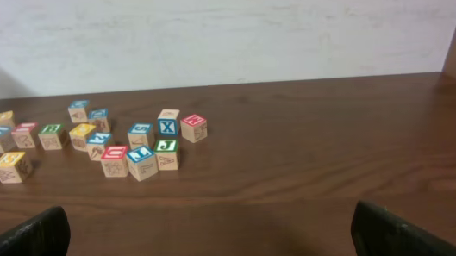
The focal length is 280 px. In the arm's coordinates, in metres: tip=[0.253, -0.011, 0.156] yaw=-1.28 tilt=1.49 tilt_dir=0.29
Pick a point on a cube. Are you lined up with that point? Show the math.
Cube: pixel (113, 159)
Where the gripper would land if lowered straight down: below the image
Offset right in the image ≈ -0.128 m
Offset up in the image ≈ 0.228 m
Image right, in the arm's axes = (cos(yaw), sin(yaw)) = (cos(-1.28), sin(-1.28)) = (0.287, -0.958)
Image up, in the arm's axes = (-sin(yaw), cos(yaw)) = (0.958, 0.287)
Move = offset right * image right + offset up * image up = -0.128 * (0.287, -0.958) + 0.228 * (0.958, 0.287) = (0.182, 0.188) m
Target = tip + move = (0.253, -0.011) + (0.182, 0.188) = (0.435, 0.177) m
Distance to move = sqrt(0.182^2 + 0.188^2) = 0.262 m
Lined up (within 0.02 m)? 0.262 >= 0.02, so no
